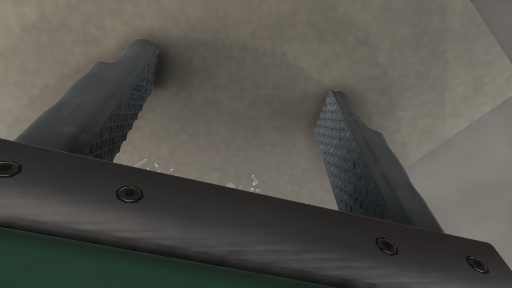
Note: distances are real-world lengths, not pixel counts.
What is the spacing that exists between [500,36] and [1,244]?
0.202m

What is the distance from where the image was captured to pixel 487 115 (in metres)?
0.196

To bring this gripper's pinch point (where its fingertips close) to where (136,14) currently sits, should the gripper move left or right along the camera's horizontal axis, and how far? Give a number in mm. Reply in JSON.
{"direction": "left", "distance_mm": 45}

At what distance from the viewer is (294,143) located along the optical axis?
20.0 centimetres

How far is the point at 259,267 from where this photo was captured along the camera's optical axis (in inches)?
2.47

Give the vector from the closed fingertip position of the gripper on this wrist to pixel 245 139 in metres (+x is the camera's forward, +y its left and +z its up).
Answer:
(0.015, -0.002, -0.024)

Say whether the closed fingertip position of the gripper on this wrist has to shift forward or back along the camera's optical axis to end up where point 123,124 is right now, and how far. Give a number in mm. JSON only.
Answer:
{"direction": "back", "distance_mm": 51}

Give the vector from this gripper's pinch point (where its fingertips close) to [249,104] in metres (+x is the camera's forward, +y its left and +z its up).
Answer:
(0.005, -0.004, -0.007)

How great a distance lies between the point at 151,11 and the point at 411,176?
161 millimetres

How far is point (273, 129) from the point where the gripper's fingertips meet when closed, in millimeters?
27

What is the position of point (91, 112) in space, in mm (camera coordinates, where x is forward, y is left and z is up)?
(106, 46, 9)

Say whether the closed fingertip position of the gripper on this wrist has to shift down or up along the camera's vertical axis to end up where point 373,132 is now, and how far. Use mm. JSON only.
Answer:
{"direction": "down", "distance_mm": 22}

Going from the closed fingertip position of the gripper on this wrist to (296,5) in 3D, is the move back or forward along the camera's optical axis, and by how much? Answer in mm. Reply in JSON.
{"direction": "back", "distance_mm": 19}

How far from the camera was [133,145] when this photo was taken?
0.199 meters

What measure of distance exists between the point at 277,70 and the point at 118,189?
0.125m

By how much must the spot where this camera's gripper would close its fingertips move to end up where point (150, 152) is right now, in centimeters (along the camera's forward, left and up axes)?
(1.7, 4.9, -3.1)

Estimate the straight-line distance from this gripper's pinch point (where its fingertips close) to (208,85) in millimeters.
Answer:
16

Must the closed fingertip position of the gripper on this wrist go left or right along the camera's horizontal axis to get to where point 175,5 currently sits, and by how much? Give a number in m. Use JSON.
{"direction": "left", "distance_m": 0.028}

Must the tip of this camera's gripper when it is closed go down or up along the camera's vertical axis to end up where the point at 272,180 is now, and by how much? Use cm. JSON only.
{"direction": "down", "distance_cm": 4.7}

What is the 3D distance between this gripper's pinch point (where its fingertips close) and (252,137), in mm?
27
